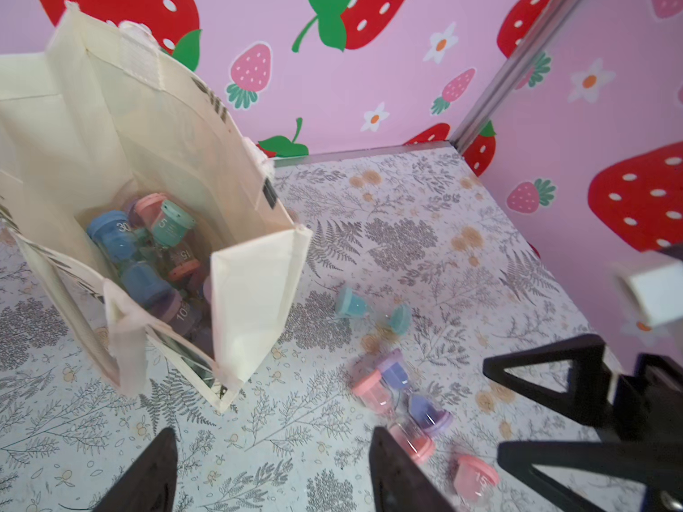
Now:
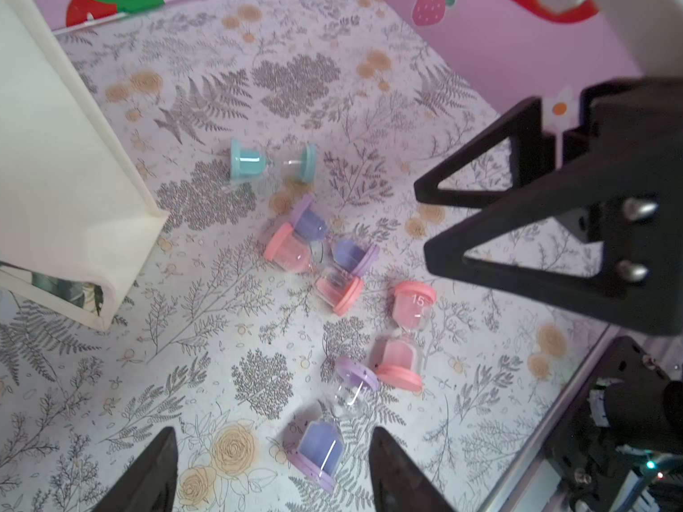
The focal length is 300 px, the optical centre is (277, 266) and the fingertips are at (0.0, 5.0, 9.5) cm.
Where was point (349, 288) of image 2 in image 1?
[422, 446]
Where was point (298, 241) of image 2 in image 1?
[383, 387]
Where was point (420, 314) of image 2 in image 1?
[481, 493]
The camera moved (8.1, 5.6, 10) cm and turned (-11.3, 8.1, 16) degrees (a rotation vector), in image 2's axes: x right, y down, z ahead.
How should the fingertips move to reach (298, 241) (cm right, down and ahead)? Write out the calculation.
Match in image 1: (383, 387)
Lens distortion: small, but non-square pixels can throw off triangulation
Estimated depth ~ 33.0 cm
Right of the camera ~ 2.3 cm
Down from the camera ~ -2.5 cm
Offset = (right, down, depth) - fingertips = (2.3, -2.5, 33.0) - (0.0, 5.0, 9.5) = (2.3, -7.5, 23.5) cm
Is that point where the fingertips would close? no
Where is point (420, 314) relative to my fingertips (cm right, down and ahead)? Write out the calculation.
Match in image 1: (481, 493)
Lens distortion: small, but non-square pixels can throw off triangulation
Estimated depth ~ 30.8 cm
Right of the camera ~ 14.7 cm
Down from the camera ~ 4.7 cm
Offset = (right, down, depth) - fingertips = (14.7, 4.7, 30.8) - (0.0, 5.0, 9.5) = (14.7, -0.3, 21.3) cm
Is that point where the fingertips would close? no
